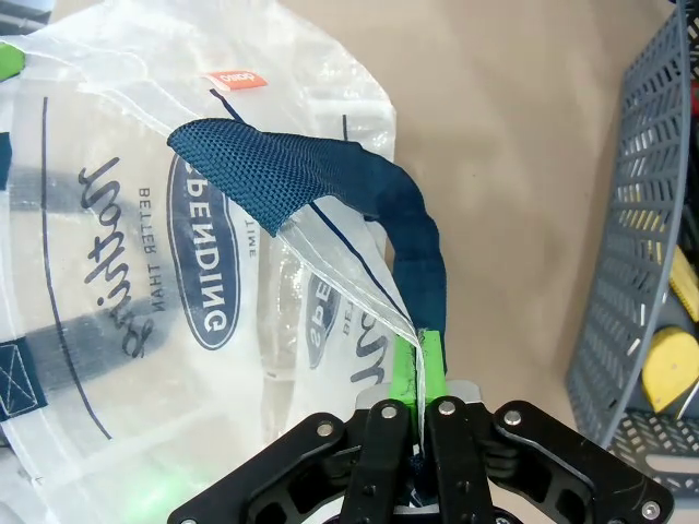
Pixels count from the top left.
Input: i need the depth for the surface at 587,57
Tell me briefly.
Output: About 18.9 cm.
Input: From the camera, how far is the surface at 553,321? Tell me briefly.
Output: Around 21.9 cm.
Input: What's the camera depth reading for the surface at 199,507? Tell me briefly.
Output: 7.4 cm, roughly.
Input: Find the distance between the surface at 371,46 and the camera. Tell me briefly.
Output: I'd estimate 22.8 cm.
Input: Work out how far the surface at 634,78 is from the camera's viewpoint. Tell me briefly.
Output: The depth is 16.4 cm.
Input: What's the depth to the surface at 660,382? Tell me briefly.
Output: That's 17.8 cm.
